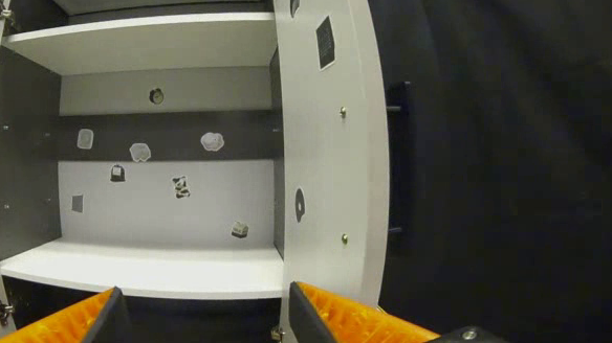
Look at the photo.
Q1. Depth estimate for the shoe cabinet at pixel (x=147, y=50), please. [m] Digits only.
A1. 0.586

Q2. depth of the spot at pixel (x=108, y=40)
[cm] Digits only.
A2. 49.3

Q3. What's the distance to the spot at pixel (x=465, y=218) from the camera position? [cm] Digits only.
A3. 103.5

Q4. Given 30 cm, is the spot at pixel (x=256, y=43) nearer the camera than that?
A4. No.

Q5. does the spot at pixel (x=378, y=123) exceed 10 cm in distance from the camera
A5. Yes.

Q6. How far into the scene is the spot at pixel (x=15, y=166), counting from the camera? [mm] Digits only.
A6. 462

